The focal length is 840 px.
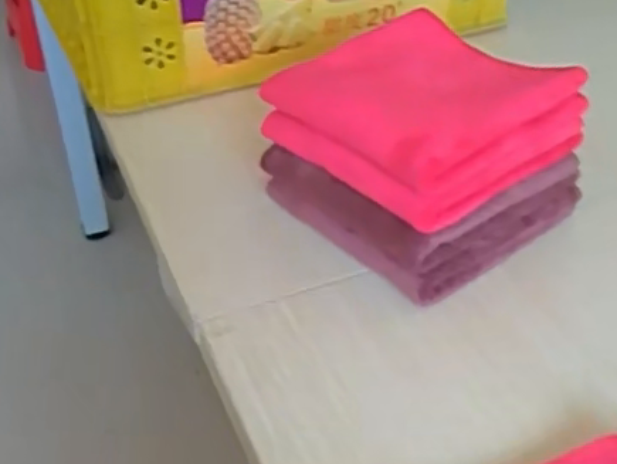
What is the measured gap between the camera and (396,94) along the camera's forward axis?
1.835ft

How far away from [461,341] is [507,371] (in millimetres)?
36

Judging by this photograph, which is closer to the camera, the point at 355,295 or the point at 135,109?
the point at 355,295

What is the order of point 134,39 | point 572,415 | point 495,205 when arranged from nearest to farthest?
point 572,415 → point 495,205 → point 134,39

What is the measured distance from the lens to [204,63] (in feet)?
2.557

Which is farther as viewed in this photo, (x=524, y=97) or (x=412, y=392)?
(x=524, y=97)

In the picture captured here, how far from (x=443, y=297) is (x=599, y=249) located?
0.410 feet

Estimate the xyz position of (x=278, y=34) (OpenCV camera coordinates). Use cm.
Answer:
(-2.9, -18.8, 78.5)

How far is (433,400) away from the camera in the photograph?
489mm

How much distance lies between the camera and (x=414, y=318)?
1.796 ft

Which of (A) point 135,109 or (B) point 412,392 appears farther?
(A) point 135,109

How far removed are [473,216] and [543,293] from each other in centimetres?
7.1

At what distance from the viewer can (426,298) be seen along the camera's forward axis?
548 millimetres

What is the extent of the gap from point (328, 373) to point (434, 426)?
73mm

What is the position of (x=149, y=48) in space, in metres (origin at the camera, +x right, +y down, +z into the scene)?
(-0.142, -0.164, 0.740)

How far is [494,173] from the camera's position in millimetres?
530

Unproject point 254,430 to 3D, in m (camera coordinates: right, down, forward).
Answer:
(-0.030, 0.111, 0.485)

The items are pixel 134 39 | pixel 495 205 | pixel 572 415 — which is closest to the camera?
pixel 572 415

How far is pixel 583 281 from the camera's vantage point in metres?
0.562

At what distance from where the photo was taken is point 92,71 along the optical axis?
745mm

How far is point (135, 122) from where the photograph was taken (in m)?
0.770

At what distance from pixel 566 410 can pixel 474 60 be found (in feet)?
0.845

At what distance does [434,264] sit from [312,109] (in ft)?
0.439
